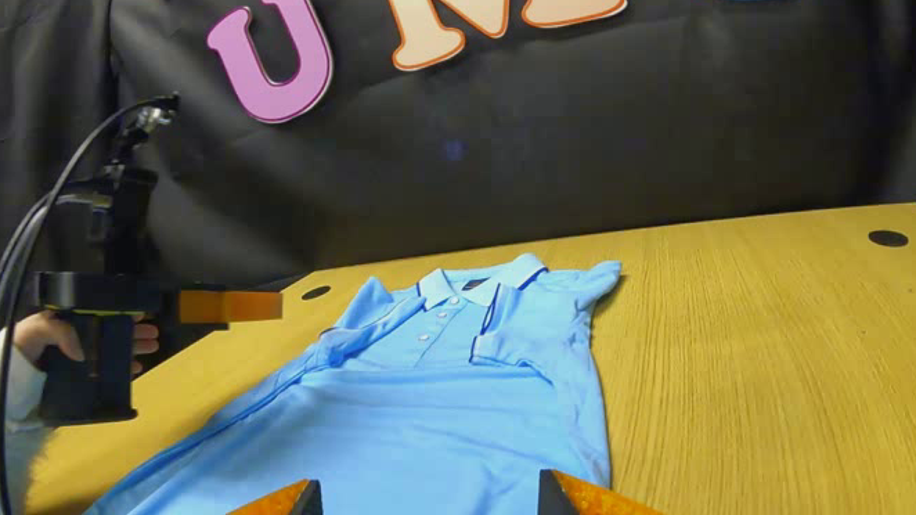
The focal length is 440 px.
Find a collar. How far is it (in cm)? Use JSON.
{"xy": [514, 273], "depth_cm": 52.1}
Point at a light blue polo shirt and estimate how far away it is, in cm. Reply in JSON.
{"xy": [433, 402], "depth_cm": 33.6}
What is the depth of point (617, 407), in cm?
26.3
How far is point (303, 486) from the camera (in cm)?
13.5
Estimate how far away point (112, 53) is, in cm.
71.6
